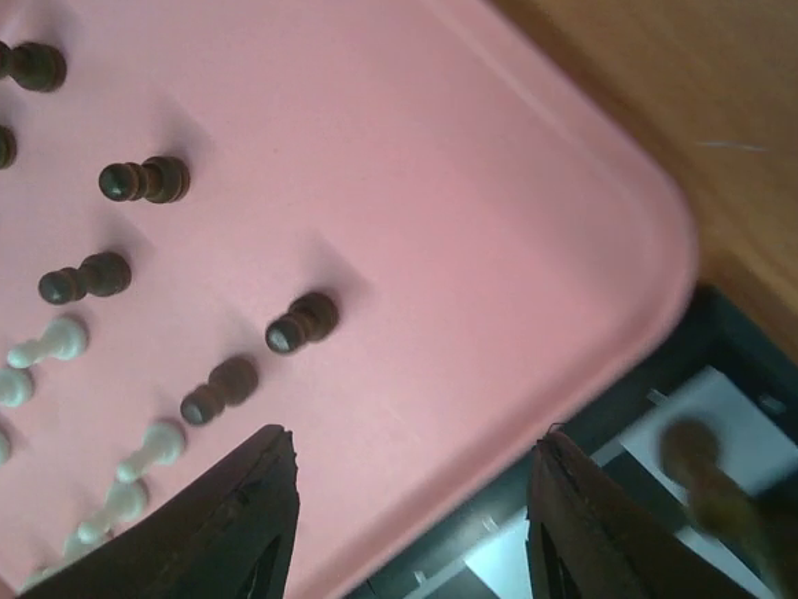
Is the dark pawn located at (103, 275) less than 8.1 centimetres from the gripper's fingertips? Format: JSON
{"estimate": false}
